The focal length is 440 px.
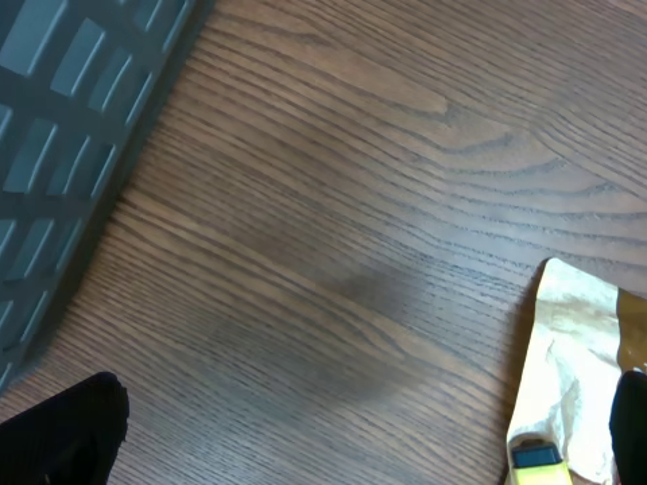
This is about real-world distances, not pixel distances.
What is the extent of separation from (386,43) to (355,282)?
0.433 feet

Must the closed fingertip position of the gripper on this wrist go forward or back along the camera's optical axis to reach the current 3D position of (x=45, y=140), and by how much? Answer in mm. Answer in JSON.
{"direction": "forward", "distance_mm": 64}

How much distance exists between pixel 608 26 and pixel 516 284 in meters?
0.152

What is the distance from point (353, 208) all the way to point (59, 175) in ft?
0.439

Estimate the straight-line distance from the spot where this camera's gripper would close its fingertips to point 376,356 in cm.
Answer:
14.8

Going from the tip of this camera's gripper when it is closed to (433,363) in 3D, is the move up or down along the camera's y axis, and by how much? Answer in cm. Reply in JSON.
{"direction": "down", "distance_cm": 3.2}

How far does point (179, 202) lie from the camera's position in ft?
0.808

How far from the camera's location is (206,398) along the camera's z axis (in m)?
0.246

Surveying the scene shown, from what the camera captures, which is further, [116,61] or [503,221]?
[503,221]

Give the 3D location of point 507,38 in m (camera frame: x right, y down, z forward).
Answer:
(0.101, -0.113, 0.232)

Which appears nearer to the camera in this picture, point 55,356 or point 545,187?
point 545,187

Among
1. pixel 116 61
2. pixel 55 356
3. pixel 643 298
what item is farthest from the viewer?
pixel 55 356

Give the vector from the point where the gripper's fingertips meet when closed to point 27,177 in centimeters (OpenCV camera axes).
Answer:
(-11.0, -5.7, 6.5)

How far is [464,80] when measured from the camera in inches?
9.22

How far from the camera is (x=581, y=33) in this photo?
229mm

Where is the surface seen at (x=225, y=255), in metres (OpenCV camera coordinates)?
(-0.053, 0.007, 0.244)

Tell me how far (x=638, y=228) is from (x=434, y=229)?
0.113 m

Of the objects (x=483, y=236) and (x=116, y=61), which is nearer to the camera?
(x=116, y=61)

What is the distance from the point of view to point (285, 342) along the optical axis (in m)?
0.242

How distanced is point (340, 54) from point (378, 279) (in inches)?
4.92

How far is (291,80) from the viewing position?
0.242 meters

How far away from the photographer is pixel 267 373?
243 millimetres

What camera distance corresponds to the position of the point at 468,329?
0.234 meters

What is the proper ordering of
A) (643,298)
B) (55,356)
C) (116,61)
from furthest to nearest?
(55,356), (643,298), (116,61)

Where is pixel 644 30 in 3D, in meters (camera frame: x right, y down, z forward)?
(0.178, -0.118, 0.226)

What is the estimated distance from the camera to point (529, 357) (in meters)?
0.220

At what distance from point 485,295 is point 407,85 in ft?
0.404
